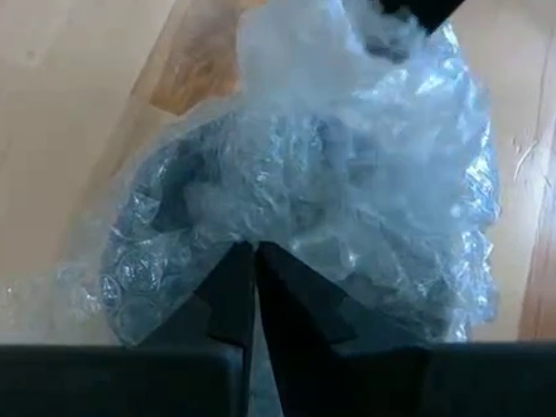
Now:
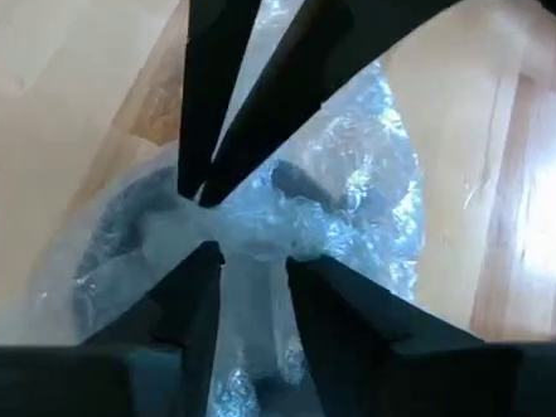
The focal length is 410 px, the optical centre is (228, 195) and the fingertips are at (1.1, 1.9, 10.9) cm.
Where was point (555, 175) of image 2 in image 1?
out of view
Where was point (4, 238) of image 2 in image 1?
[23, 224]
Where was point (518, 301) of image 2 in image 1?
out of view
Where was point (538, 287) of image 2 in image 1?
out of view
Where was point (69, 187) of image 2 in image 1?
[89, 162]
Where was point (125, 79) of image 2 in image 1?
[143, 45]
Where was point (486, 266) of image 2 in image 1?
[540, 237]
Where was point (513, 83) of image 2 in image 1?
out of view
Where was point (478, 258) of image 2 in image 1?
[531, 228]
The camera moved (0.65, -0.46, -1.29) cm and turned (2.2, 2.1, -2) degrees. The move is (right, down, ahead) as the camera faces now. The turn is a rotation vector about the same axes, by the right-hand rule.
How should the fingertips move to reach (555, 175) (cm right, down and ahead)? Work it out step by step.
In image 1: out of view, so can't triangulate
Estimated depth ≈ 21.7 cm
Right of the camera ≈ 17.5 cm
Down from the camera ≈ -1.1 cm
From the fingertips = (right, down, depth) − fingertips = (17.5, -1.1, 21.7) − (1.1, 1.9, 10.9) = (16.4, -3.0, 10.8) cm
Between the fingers? no
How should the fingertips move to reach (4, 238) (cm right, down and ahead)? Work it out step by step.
In image 1: (23, 224)
Lens distortion: small
Without the rotation = (23, 224) rotated by (-2.2, -2.1, 2) degrees = (2, 233)
Shift in y = 233 − 238 = -5 px, too small to triangulate
Estimated depth ≈ 16.2 cm
Right of the camera = (x − centre x) × depth ÷ focal length = (4 − 228) × 16.2 ÷ 410 = -8.9 cm
Down from the camera = (y − centre y) × depth ÷ focal length = (238 − 195) × 16.2 ÷ 410 = 1.7 cm
From the fingertips = (right, down, depth) − fingertips = (-8.9, 1.7, 16.2) − (1.1, 1.9, 10.9) = (-10.0, -0.2, 5.3) cm
Between the fingers? no
